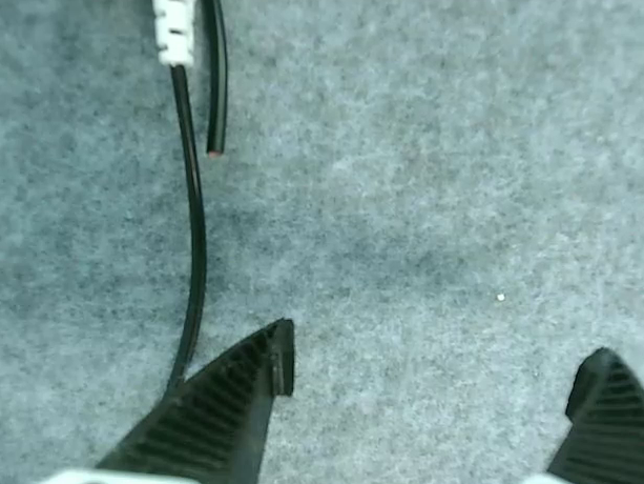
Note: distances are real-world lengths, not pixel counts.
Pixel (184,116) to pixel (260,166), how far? 0.025m.
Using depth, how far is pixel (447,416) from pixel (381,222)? 0.063m.
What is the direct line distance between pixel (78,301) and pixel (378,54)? 0.109m.
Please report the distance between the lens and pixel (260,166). 0.133m.
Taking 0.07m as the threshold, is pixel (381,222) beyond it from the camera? Yes.
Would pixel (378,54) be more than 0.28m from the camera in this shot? No.
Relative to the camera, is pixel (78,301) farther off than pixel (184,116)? Yes.
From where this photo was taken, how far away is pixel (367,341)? 0.141m.
